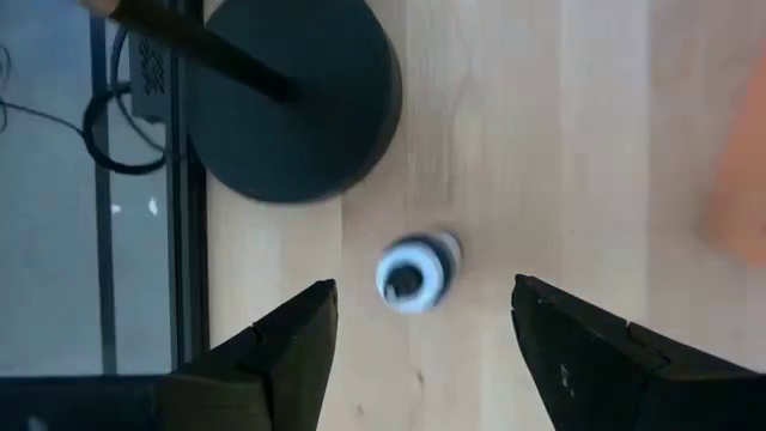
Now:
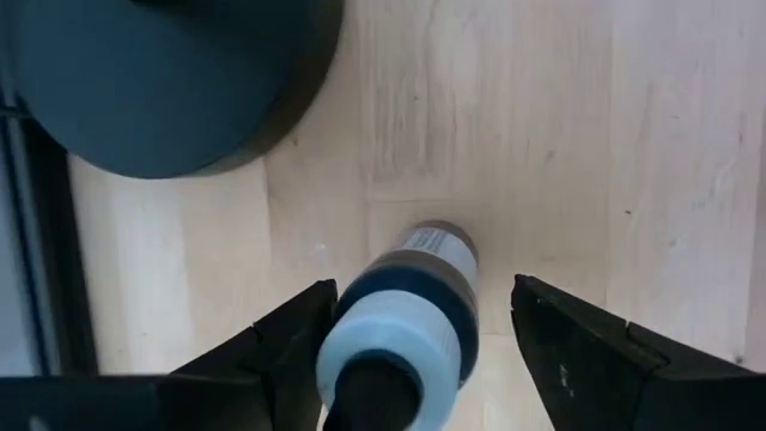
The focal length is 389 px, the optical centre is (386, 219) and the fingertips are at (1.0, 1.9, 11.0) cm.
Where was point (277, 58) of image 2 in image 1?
[360, 137]
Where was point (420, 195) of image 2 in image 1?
[443, 218]
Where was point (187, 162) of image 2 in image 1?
[298, 196]
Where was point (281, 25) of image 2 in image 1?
[365, 119]
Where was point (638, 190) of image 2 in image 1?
[576, 218]
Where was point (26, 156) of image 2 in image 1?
[188, 186]
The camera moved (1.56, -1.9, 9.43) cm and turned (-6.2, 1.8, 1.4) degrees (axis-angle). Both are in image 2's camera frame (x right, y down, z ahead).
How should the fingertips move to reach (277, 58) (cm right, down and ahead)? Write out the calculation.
In image 1: (360, 137)
Lens distortion: small
With the camera's turn undone = (360, 137) rotated by (6.2, -1.8, -1.4) degrees = (344, 92)
Disparity in x = 344 − 277 = 67 px
Pixels from centre = 344 − 386 = -42 px
Depth = (focal length × move right − pixels from centre × move ahead) / disparity = (389 × 1.56 − (-42) × 9.43) / 67 = (606.84 − (-396.06)) / 67 = 1002.9 / 67 = 15.0 cm
Right of the camera = (x − centre x) × depth / focal length = (277 − 386) × 15.0 / 389 = -4.2 cm
Down from the camera = (y − centre y) × depth / focal length = (58 − 219) × 15.0 / 389 = -6.2 cm
From the fingertips = (right, down, depth) − fingertips = (-4.2, -6.2, 15.0) − (1.0, 1.9, 11.0) = (-5.2, -8.1, 4.0) cm
Would the fingertips close on that exact spot? no
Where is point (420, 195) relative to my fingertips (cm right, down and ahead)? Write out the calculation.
In image 1: (443, 218)
Lens distortion: small
With the camera's turn undone = (443, 218) rotated by (6.2, -1.8, -1.4) degrees = (430, 175)
Disparity in y = 175 − 195 = -20 px
Pixels from centre = 175 − 219 = -44 px
Depth = (focal length × move down − pixels from centre × move ahead) / disparity = (389 × (-1.9) − (-44) × 9.43) / (-20) = (-739.1 − (-414.92)) / (-20) = -324.18 / (-20) = 16.2 cm
Right of the camera = (x − centre x) × depth / focal length = (420 − 386) × 16.2 / 389 = 1.4 cm
Down from the camera = (y − centre y) × depth / focal length = (195 − 219) × 16.2 / 389 = -1.0 cm
From the fingertips = (right, down, depth) − fingertips = (1.4, -1.0, 16.2) − (1.0, 1.9, 11.0) = (0.4, -2.9, 5.2) cm
Would the fingertips close on that exact spot? no
